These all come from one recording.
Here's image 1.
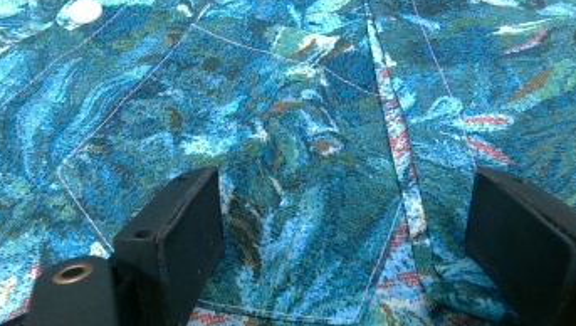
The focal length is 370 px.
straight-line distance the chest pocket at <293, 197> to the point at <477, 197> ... 46 mm.
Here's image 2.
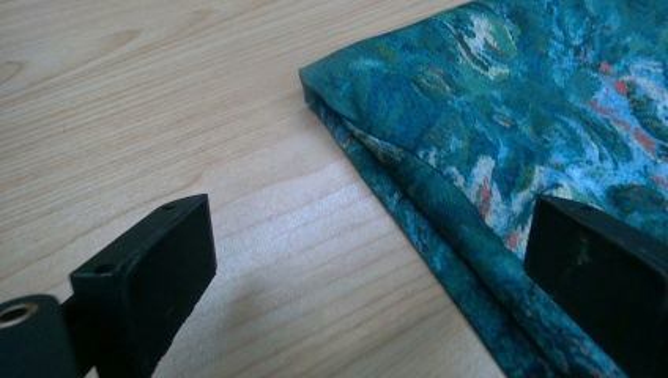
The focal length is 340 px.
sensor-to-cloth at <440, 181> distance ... 115 mm.
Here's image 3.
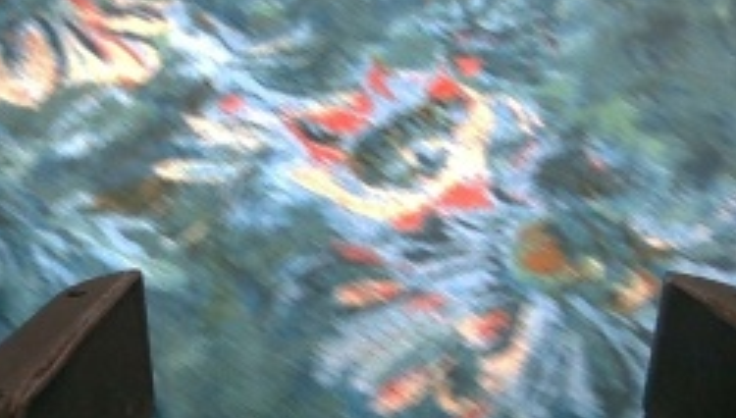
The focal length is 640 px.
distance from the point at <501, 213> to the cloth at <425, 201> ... 18 mm.
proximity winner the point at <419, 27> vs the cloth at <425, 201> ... The cloth at <425, 201>.
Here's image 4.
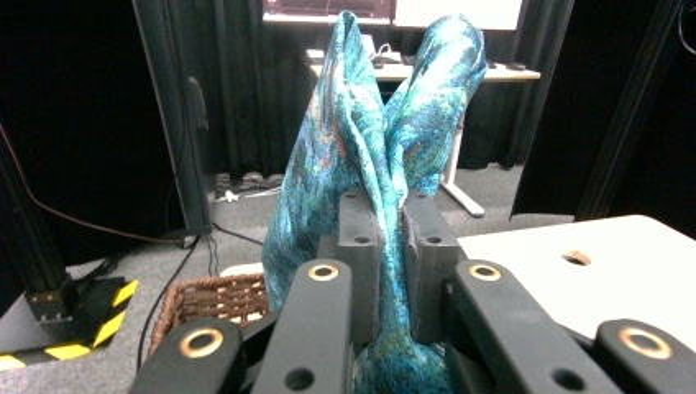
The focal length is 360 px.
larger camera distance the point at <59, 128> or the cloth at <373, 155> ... The point at <59, 128>.
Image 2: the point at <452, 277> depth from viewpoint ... 114 mm.
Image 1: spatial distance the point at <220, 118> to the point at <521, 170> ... 90 mm.
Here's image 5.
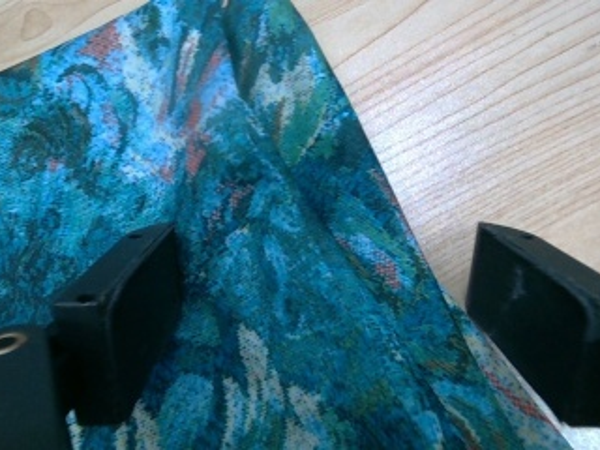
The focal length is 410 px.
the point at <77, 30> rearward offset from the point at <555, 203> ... 26 mm.
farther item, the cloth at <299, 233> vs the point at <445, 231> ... The point at <445, 231>.
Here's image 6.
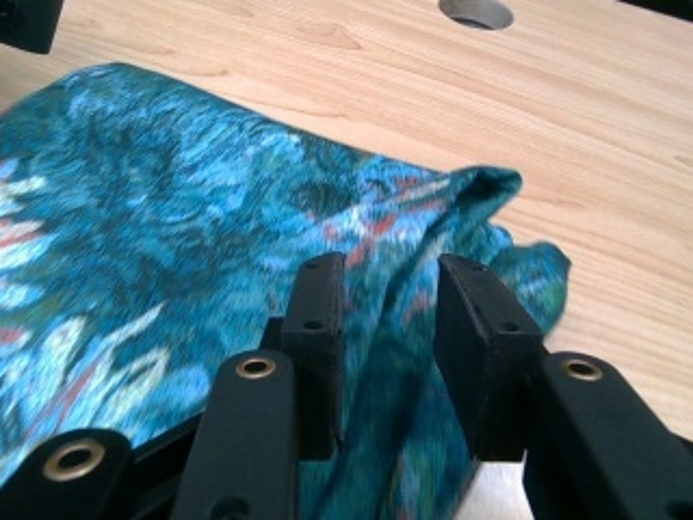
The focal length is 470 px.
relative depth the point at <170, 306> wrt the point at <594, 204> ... -86 mm.
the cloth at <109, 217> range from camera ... 156 mm.
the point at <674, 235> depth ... 197 mm.
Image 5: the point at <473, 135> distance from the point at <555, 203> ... 29 mm.
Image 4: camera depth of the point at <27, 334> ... 1063 mm.
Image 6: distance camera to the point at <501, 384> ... 73 mm.
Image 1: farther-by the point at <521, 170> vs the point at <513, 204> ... 24 mm.
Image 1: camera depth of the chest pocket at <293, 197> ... 98 mm.
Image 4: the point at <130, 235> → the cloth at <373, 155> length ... 1383 mm.
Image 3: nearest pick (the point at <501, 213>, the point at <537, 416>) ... The point at <537, 416>.
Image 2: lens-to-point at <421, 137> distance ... 118 mm.
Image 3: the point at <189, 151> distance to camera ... 162 mm.
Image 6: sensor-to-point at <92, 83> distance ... 186 mm.
